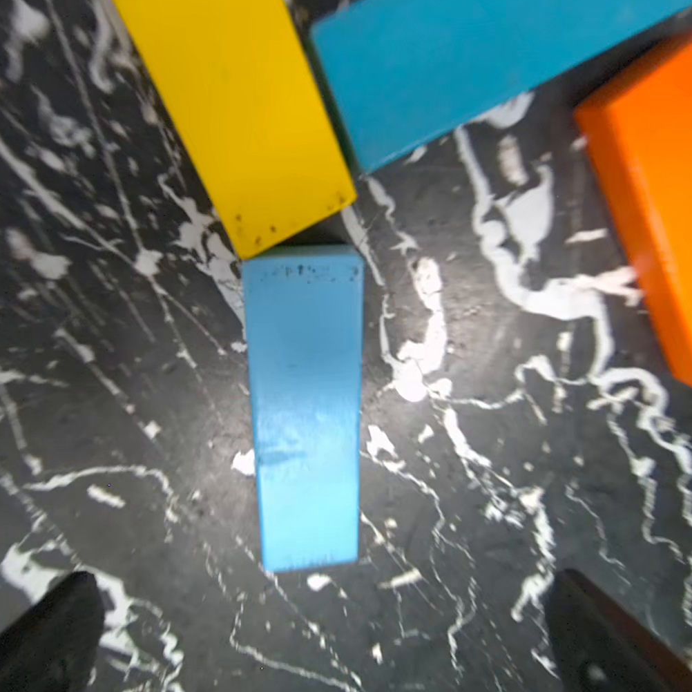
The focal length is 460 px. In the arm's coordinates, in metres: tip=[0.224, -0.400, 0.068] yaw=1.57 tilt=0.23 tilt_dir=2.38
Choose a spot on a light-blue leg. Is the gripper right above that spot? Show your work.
Light-blue leg: pixel (306, 410)
Spot straight below the gripper: (306, 487)
Error right in the image ≈ 0.000 m
Error up in the image ≈ 0.023 m
Image right, in the arm's axes = (cos(yaw), sin(yaw)) = (cos(1.57), sin(1.57)) = (0.001, 1.000)
Image up, in the arm's axes = (-sin(yaw), cos(yaw)) = (-1.000, 0.001)
Move = error right × image right + error up × image up = 0.000 × (0.001, 1.000) + 0.023 × (-1.000, 0.001) = (-0.023, 0.000) m
New position = tip + move = (0.224, -0.400) + (-0.023, 0.000) = (0.201, -0.400) m
Length of the move = √((-0.023)² + 0.000²) = 0.023 m
Lined up (within 0.02 m)? 0.023 ≥ 0.02, so no
